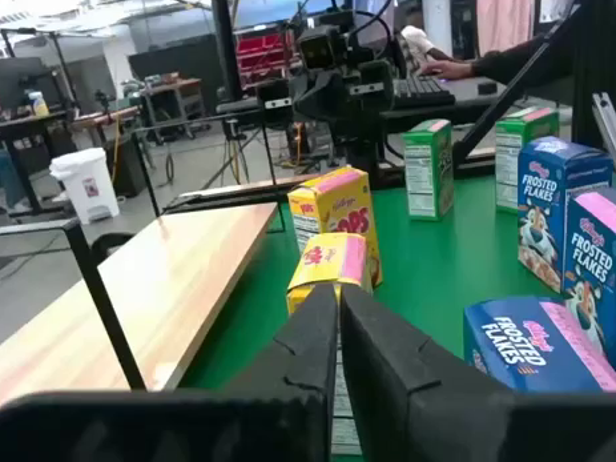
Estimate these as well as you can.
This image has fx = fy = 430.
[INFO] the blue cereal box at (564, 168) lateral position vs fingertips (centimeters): right: 20.4
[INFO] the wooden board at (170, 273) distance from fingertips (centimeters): 39.0
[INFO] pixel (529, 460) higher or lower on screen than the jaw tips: lower
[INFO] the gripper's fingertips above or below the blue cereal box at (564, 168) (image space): below
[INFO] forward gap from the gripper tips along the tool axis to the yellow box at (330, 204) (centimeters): 28.0
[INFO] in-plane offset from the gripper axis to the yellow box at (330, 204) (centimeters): right: 1.8, down: 6.0
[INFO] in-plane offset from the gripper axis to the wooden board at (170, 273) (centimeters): left: 14.9, down: 15.3
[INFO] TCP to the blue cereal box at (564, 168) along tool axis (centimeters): 24.5
